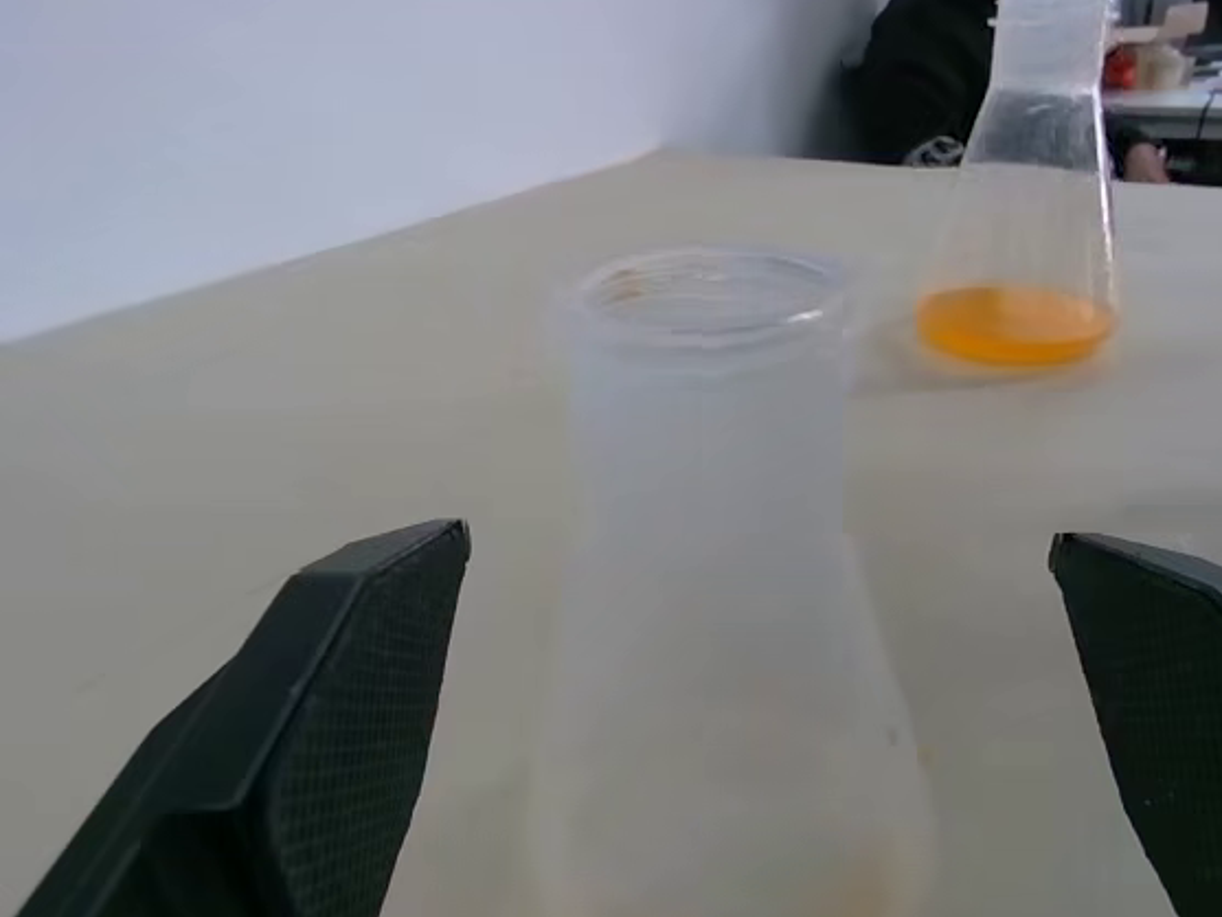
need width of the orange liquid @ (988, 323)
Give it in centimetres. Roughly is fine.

4 cm.

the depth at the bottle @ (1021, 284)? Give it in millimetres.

396 mm.

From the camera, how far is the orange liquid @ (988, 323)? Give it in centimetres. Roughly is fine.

40 cm.

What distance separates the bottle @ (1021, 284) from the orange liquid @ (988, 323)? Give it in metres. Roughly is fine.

0.02 m.

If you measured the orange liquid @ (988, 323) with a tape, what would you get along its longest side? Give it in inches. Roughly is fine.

4 in.

